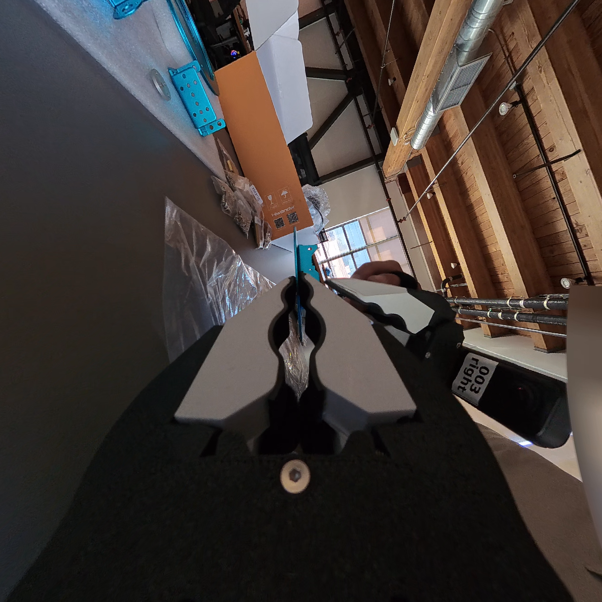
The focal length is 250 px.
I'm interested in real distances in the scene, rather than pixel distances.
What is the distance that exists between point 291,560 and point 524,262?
4.404 m

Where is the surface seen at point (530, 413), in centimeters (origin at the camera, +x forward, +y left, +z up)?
(16.6, -15.0, -7.4)

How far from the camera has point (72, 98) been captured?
121 millimetres

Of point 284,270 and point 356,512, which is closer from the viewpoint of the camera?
point 356,512

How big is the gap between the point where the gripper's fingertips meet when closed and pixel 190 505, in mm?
120

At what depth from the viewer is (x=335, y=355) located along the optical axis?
83 mm

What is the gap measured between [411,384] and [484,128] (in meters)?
4.644

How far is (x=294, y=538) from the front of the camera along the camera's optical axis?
0.042 m

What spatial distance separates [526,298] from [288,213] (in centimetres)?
380.2

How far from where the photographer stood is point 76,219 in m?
0.104

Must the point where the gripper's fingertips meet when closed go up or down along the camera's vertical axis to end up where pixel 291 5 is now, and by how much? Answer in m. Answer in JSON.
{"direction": "up", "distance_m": 0.436}

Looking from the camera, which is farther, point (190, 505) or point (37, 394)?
point (37, 394)

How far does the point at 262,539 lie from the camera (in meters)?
0.042

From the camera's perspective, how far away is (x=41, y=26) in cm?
11.6

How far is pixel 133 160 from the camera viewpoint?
15.2 centimetres

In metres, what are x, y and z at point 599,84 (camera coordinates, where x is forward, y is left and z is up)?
(2.086, -2.464, 1.788)

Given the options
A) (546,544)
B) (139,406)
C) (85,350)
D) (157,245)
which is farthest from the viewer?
(546,544)

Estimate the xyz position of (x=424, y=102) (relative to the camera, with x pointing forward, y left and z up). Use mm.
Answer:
(3870, -1895, 3049)

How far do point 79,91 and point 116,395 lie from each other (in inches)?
5.91

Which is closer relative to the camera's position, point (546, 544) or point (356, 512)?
point (356, 512)

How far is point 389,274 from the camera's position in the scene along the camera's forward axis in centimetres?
24.2

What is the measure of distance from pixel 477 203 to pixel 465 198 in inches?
14.19

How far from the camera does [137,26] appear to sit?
0.203 meters

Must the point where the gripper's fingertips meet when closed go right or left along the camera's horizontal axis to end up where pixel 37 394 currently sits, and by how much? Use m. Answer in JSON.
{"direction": "left", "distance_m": 0.078}

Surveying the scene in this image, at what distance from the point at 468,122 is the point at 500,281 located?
2517mm

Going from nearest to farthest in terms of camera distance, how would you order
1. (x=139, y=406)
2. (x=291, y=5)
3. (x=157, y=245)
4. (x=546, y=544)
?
(x=139, y=406) → (x=157, y=245) → (x=546, y=544) → (x=291, y=5)

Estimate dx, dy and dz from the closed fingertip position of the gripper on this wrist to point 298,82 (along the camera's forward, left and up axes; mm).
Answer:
(540, 6, 585)
